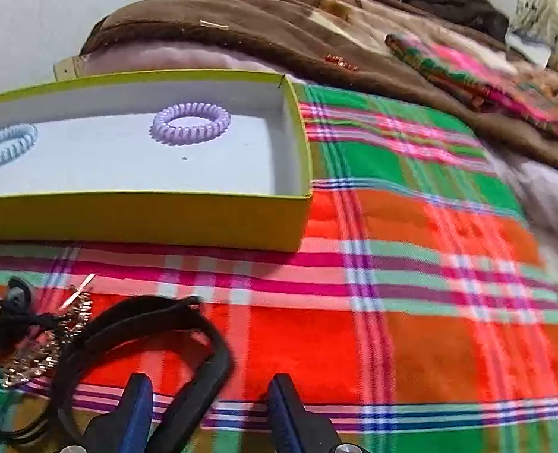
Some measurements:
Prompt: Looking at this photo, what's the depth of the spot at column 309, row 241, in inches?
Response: about 7.0 in

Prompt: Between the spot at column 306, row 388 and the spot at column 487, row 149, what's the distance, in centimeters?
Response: about 43.7 cm

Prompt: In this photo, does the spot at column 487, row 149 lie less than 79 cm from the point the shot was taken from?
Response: yep

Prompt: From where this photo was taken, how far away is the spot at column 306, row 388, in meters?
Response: about 0.123 m

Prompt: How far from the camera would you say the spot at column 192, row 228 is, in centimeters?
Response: about 15.7 cm

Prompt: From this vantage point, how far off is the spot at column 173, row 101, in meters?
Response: about 0.260 m

